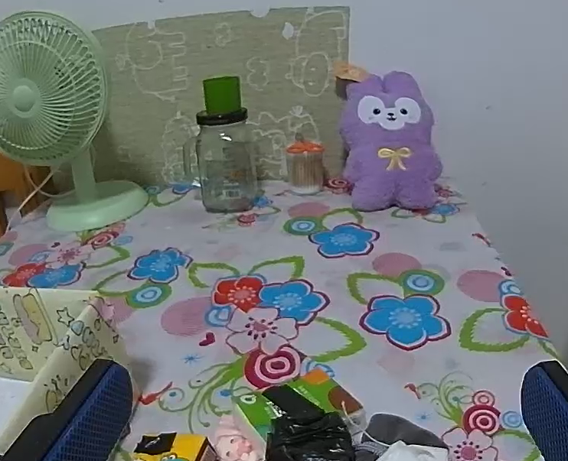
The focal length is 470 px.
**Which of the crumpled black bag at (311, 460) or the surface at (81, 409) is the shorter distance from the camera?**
the surface at (81, 409)

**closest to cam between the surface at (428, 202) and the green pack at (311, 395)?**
the green pack at (311, 395)

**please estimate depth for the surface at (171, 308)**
approximately 18.1 in

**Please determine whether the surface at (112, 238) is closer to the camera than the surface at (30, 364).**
no

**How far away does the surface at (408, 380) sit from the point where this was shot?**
approximately 13.3 in

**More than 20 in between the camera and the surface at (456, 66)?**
yes

